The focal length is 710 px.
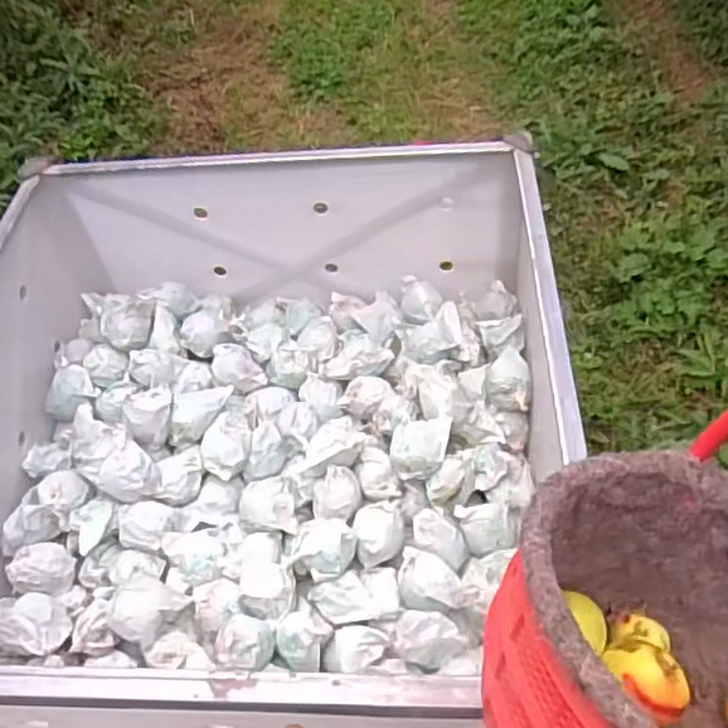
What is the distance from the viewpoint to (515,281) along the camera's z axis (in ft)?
5.000

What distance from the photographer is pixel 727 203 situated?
214.3 centimetres

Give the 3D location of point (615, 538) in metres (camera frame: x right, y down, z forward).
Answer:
(0.240, 0.166, 0.678)

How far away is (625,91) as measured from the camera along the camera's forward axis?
8.678ft

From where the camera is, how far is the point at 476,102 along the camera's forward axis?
8.882 ft

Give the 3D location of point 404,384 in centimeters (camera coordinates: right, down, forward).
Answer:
(8.4, 4.3, 146.0)

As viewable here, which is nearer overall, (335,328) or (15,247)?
(15,247)

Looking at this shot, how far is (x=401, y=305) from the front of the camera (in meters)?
1.590

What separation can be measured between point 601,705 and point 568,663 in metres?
0.028

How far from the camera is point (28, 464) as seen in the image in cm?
138.2

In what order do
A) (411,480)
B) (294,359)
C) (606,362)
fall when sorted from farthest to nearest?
1. (606,362)
2. (294,359)
3. (411,480)

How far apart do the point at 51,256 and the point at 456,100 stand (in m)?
1.788

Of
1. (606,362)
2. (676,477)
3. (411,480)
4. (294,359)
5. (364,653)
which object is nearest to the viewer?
(676,477)

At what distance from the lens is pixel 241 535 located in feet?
4.337

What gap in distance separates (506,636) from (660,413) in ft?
4.678

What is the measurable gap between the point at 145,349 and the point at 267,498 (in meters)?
0.456

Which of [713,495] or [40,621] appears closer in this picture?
[713,495]

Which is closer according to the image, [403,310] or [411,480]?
[411,480]

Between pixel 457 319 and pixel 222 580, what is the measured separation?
704mm

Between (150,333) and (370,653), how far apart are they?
81.0cm

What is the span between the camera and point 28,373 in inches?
55.05

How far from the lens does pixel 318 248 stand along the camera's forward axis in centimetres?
158.6

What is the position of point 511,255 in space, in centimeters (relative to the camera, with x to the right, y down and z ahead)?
(31.4, -23.1, 150.9)
